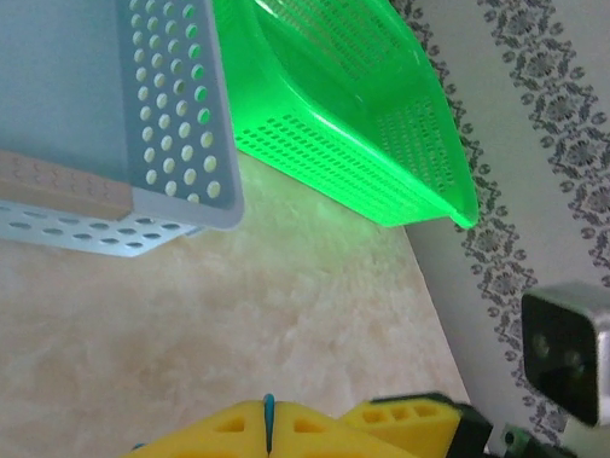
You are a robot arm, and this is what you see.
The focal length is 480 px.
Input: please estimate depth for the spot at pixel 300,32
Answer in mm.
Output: 539 millimeters
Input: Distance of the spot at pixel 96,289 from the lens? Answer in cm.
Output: 24.2 centimeters
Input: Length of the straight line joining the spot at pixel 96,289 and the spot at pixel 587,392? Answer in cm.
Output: 22.0 centimeters
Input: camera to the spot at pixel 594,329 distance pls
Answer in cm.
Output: 15.4 centimeters
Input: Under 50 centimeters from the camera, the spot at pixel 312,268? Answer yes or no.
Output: yes
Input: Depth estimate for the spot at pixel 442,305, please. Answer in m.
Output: 0.675 meters
